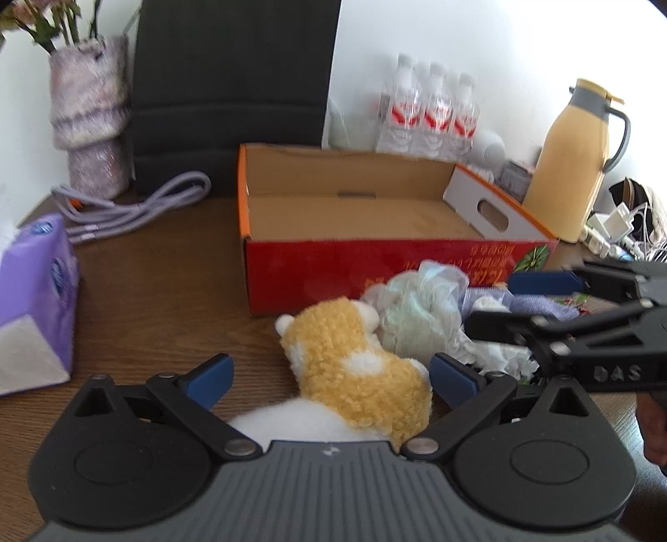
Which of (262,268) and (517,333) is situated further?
(262,268)

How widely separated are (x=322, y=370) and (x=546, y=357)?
0.332 ft

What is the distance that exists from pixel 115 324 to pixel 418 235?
333 millimetres

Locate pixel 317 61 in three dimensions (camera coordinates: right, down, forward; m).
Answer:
(-0.018, -0.260, 0.307)

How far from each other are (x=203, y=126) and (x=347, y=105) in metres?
0.24

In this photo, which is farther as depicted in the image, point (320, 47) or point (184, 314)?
point (320, 47)

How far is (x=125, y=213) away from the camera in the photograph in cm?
31.1

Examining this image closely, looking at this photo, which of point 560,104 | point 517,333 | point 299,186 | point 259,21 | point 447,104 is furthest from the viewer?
point 560,104

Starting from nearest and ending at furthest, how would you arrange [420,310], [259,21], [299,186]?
[420,310] → [259,21] → [299,186]

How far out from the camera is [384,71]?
0.43m

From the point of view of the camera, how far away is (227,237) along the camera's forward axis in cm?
31.0

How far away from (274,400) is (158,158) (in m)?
0.33

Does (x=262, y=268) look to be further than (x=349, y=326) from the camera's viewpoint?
Yes

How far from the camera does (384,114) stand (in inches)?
17.32

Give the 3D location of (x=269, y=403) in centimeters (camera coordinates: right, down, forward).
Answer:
(-3.9, 7.6, 17.8)

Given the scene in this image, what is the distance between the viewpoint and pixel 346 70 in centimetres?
41.3

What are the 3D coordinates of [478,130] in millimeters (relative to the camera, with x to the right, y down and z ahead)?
(280, -285, 500)

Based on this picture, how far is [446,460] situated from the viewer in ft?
0.19

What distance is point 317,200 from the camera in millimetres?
401

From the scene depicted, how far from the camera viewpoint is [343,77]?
0.42 meters

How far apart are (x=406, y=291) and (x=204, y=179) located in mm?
285

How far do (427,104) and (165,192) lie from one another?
413 millimetres

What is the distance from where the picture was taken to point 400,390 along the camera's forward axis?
0.440 ft
